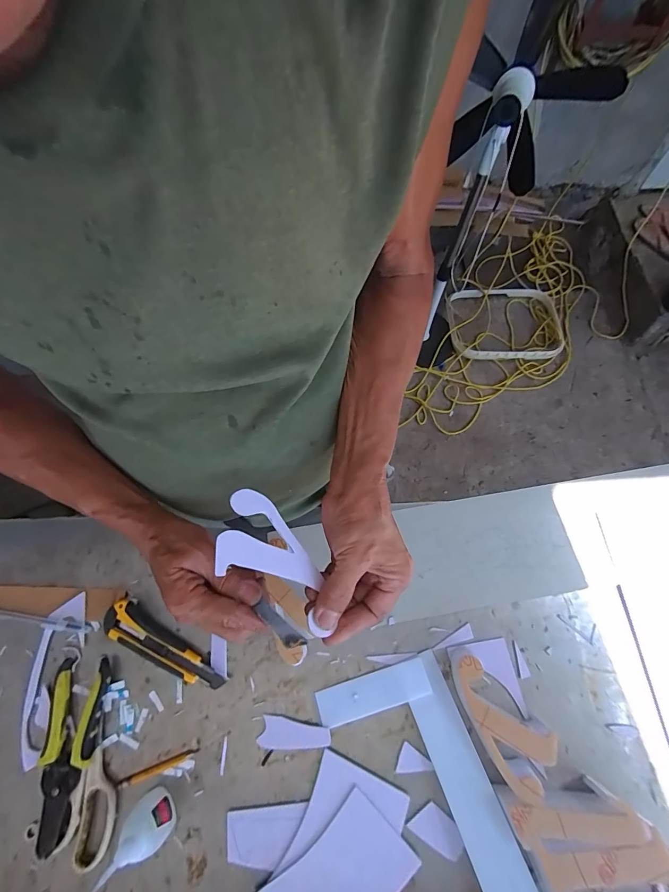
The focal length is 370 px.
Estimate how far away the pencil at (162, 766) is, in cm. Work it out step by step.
Edge pixels: (116, 786), (197, 753)
Real span across the view ≈ 9.7 cm
Span in the image = sqrt((197 - 116)^2 + (786 - 753)^2) = 87 px
Depth = focal length * real span / span in the image = 370 * 9.7 / 87 = 41.3 cm
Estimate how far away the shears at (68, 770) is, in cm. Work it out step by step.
Edge pixels: (100, 661), (60, 846)
Real span across the view ≈ 21.2 cm
Span in the image = sqrt((100 - 60)^2 + (846 - 661)^2) = 189 px
Depth = focal length * real span / span in the image = 370 * 21.2 / 189 = 41.5 cm
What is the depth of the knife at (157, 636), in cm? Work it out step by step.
Edge pixels: (110, 607), (217, 689)
Real span across the view ≈ 16.3 cm
Span in the image = sqrt((217 - 110)^2 + (689 - 607)^2) = 135 px
Depth = focal length * real span / span in the image = 370 * 16.3 / 135 = 44.7 cm
